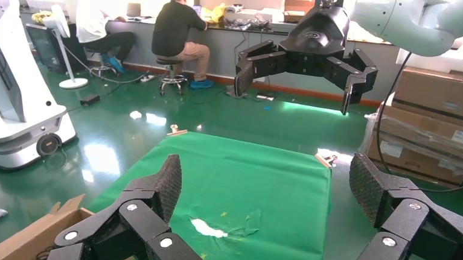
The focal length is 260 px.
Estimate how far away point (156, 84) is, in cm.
374.3
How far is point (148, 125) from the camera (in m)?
2.754
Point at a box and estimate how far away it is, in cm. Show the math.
Position in the image: (459, 99)
Endpoints: (448, 122), (459, 74)
Size in pixels = sqrt((459 - 448)**2 + (122 - 74)**2) = 49 px
True size ~ 29.8 cm
Depth = focal length * true size / size in pixels = 260 * 29.8 / 49 = 158.1 cm
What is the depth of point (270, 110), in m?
3.048
